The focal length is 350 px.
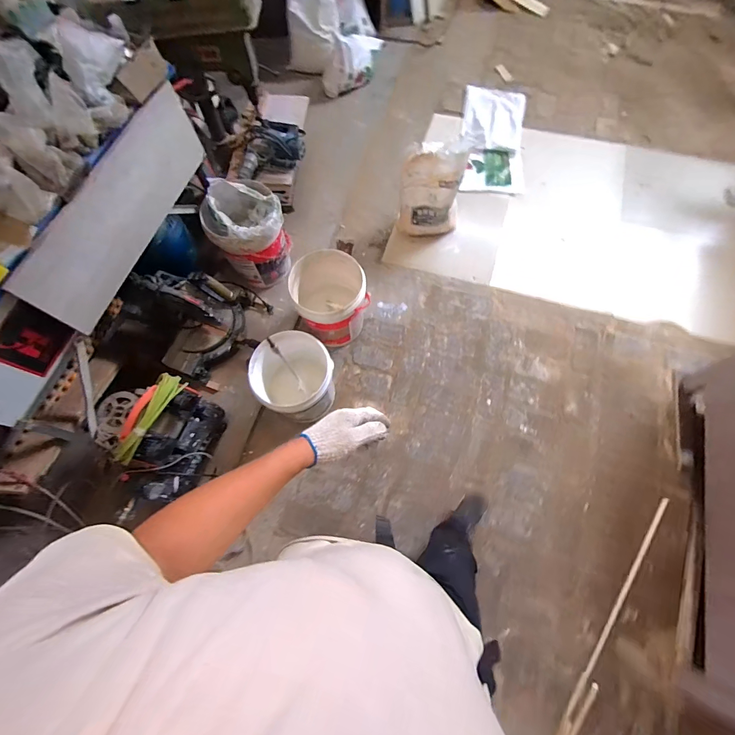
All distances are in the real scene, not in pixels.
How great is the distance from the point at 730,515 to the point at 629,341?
2.664 ft

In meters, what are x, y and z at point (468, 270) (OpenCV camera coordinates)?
(0.552, -0.534, 1.928)

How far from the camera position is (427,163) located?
1641mm

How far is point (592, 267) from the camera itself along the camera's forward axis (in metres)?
2.141

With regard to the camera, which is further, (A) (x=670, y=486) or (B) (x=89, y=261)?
(A) (x=670, y=486)

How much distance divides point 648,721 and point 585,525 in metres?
0.629

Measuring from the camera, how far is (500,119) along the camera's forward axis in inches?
91.53

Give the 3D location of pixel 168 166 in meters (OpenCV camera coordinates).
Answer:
(-0.691, -0.697, 1.218)

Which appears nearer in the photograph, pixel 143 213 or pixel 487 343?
pixel 143 213

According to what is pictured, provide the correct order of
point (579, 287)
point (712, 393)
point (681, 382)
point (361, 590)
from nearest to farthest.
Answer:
1. point (361, 590)
2. point (712, 393)
3. point (681, 382)
4. point (579, 287)

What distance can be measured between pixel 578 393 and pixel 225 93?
8.186ft

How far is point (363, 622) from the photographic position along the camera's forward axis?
0.900 feet

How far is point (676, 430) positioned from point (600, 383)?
35.2cm

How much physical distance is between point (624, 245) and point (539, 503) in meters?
1.656

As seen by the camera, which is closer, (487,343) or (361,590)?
(361,590)

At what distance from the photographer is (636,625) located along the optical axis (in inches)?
50.31

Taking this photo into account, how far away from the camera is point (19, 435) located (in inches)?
47.11

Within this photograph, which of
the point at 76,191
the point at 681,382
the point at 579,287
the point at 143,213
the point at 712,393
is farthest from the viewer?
the point at 579,287

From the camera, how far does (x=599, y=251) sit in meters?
2.121

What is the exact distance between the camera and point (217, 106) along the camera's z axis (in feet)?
5.821

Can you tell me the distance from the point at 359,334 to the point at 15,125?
1.315 meters

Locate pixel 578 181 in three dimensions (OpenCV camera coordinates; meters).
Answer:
(1.335, -1.176, 2.223)

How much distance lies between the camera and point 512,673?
127.5cm
